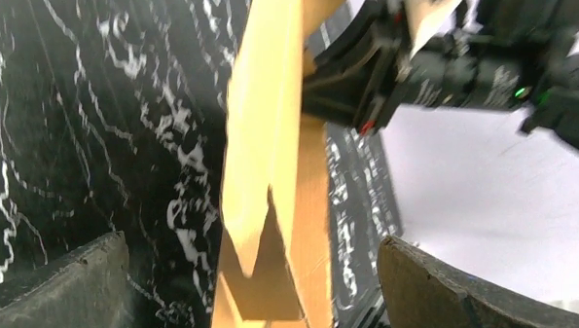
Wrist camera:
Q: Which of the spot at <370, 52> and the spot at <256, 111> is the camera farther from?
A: That would be the spot at <370, 52>.
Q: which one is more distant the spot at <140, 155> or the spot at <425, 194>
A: That's the spot at <425, 194>.
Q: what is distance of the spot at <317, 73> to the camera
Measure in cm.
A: I'd say 35.4 cm.
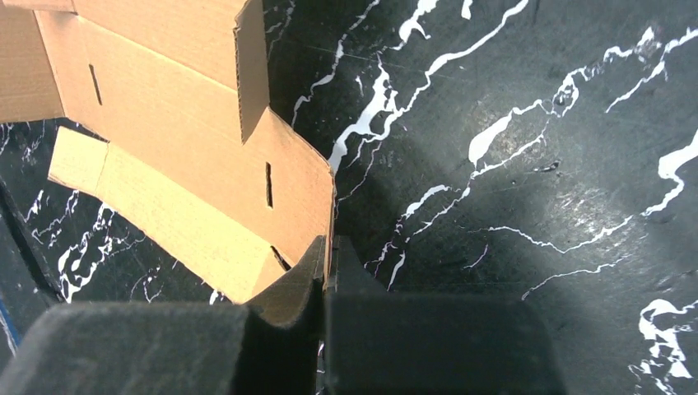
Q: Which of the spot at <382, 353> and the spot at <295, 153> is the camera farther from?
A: That would be the spot at <295, 153>.
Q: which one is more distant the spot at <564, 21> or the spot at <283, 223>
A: That's the spot at <283, 223>.
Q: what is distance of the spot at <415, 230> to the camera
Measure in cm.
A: I'd say 18.3 cm.
